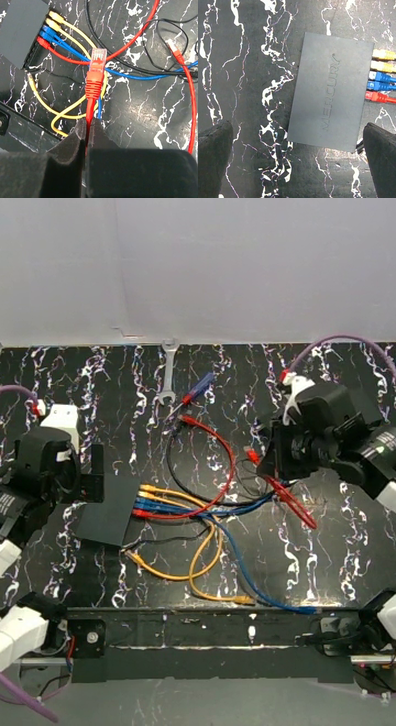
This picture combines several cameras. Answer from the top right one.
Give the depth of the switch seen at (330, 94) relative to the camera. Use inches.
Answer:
The depth is 12.1 in.
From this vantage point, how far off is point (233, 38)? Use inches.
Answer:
Its depth is about 13.4 in.
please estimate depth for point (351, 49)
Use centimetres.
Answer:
About 30.4 cm.
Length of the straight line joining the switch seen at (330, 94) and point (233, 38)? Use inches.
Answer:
~6.8 in
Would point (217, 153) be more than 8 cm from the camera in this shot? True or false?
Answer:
true
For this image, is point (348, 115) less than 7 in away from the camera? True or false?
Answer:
false
